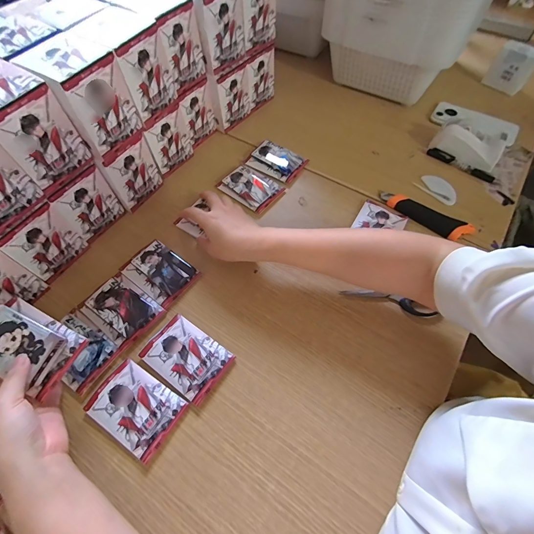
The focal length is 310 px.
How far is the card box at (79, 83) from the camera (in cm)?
40.5
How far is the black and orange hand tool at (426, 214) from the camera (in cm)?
50.0
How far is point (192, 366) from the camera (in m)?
0.390
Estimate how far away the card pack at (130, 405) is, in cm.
36.7
